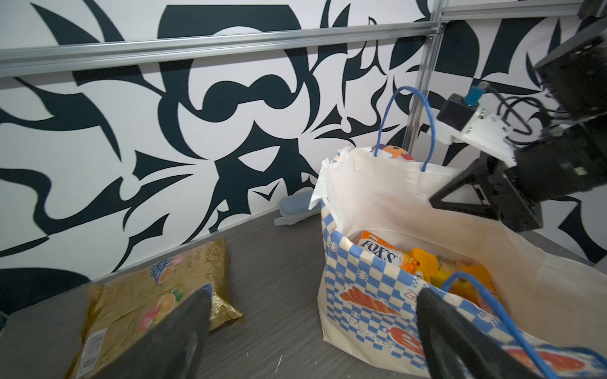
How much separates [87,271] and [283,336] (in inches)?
18.87

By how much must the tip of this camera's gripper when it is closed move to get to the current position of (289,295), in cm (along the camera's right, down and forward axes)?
(-4.0, 16.5, 33.7)

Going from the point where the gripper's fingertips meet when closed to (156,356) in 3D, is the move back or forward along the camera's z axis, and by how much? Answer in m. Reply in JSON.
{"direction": "back", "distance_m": 0.031}

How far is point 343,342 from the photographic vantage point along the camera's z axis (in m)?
0.346

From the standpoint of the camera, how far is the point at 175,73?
0.411m

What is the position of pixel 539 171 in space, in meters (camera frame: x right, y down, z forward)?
(0.226, -0.011, 0.208)

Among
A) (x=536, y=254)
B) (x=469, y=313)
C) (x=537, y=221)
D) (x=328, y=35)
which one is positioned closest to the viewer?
(x=469, y=313)

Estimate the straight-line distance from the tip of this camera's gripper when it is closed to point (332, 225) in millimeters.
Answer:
134

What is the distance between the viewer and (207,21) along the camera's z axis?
0.395 meters

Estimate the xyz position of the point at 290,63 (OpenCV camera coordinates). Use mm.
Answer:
(-47, -273, 518)

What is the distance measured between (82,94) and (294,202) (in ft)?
1.516

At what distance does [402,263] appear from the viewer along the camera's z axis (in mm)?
353

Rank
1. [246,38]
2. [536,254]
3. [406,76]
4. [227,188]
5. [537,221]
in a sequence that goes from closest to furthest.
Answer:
[537,221]
[536,254]
[246,38]
[227,188]
[406,76]

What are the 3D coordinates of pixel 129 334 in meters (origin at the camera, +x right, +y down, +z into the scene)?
(-0.283, 0.223, 0.333)

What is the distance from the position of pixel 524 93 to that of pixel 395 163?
0.512 metres

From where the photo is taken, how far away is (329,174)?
1.000 feet

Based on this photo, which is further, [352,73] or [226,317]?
[352,73]

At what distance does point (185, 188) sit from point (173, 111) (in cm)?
17.3

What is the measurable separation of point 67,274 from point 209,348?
0.381m

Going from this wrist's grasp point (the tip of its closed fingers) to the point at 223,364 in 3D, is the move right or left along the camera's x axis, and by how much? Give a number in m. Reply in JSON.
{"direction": "left", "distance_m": 0.142}

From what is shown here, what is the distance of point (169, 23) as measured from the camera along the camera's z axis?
371 mm

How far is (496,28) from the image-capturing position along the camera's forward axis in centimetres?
56.0

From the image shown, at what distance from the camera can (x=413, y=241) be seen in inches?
15.12

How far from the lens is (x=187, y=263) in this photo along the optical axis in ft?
1.397

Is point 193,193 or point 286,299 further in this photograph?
point 193,193

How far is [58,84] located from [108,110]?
6.4 cm

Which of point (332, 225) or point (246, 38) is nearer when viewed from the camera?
point (332, 225)
